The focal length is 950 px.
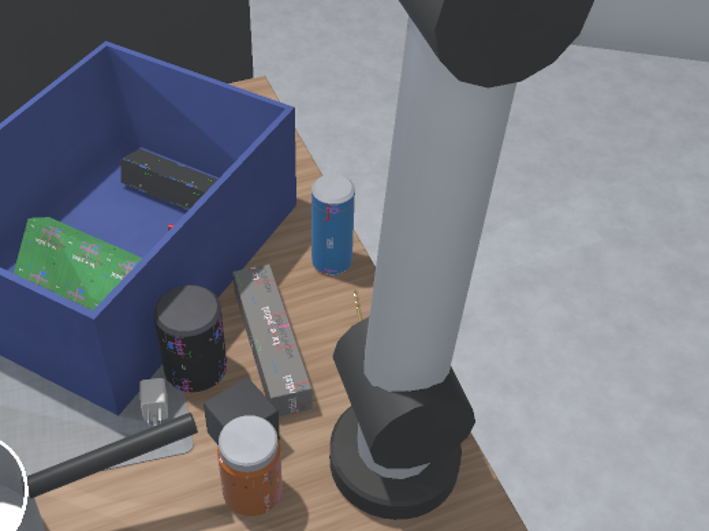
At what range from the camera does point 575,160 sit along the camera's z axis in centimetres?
254.4

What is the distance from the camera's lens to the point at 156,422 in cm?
105.7

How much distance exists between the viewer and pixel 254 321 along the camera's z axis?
1128 millimetres

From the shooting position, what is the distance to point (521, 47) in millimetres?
606

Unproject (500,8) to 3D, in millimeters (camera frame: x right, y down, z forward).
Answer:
(89, -156, 579)

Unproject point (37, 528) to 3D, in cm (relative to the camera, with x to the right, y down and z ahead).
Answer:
(-31.2, 25.9, 93.9)

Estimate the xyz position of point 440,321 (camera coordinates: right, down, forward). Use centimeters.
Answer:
(7.3, 4.8, 82.0)

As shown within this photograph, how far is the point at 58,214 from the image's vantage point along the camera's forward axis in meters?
1.29

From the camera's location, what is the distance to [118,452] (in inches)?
36.23

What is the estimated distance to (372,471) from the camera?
1.00m

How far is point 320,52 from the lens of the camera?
2.85 meters

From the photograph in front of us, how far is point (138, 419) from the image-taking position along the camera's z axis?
1.08 m
